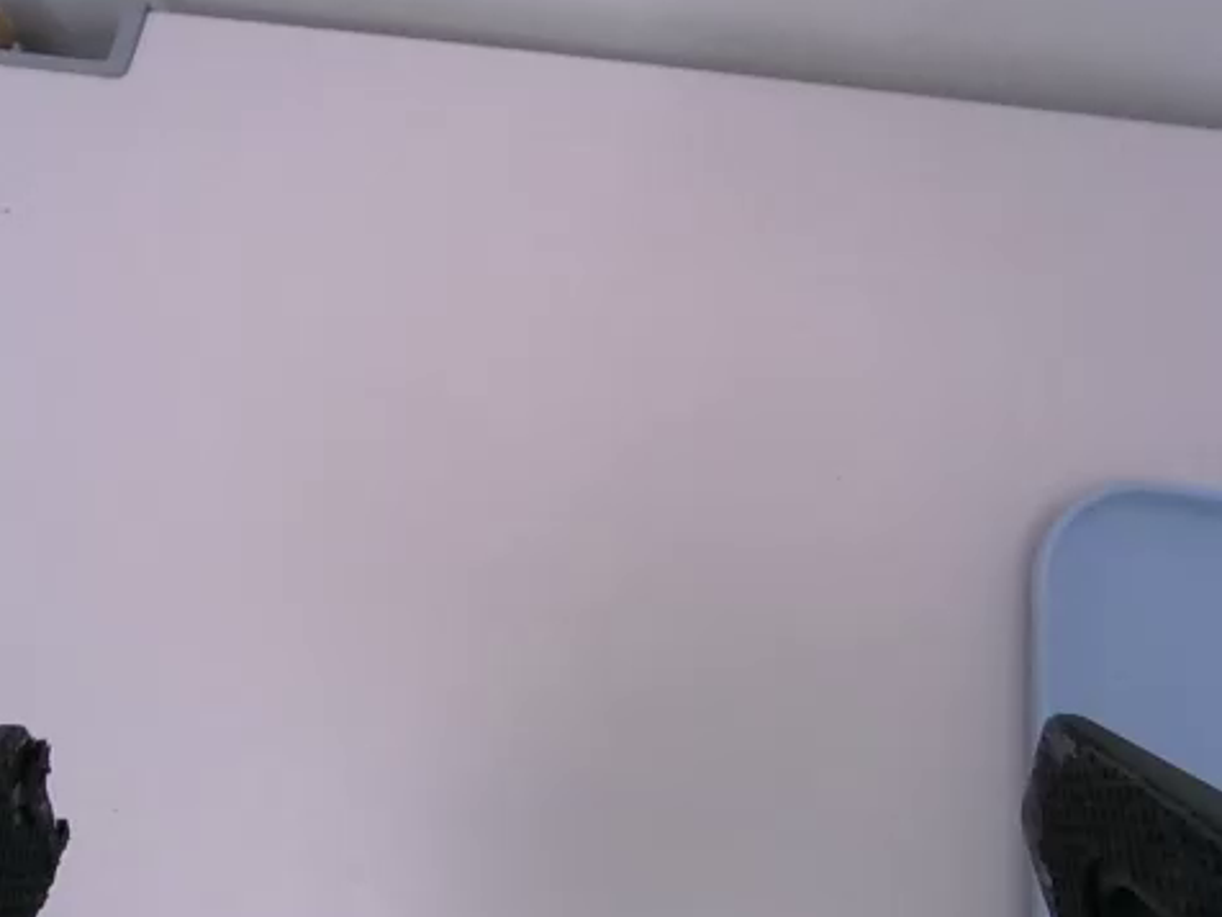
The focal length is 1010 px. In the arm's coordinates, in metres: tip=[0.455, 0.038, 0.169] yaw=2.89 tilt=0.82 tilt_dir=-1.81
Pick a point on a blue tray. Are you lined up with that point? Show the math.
Blue tray: pixel (1187, 610)
Where the gripper would land, going straight down: (554, 792)
Gap right in the picture ≈ 0.188 m
Gap up in the picture ≈ 0.048 m
Picture right, in the arm's axes = (cos(yaw), sin(yaw)) = (cos(2.89), sin(2.89)) = (-0.969, 0.249)
Picture up, in the arm's axes = (-sin(yaw), cos(yaw)) = (-0.249, -0.969)
Move = gap right * picture right + gap up * picture up = 0.188 * (-0.969, 0.249) + 0.048 * (-0.249, -0.969) = (-0.194, 0.000) m
New position = tip + move = (0.455, 0.038) + (-0.194, 0.000) = (0.261, 0.038) m
Length of the move = sqrt((-0.194)^2 + 0.000^2) = 0.194 m
Lined up (within 0.02 m)? 0.194 >= 0.02, so no
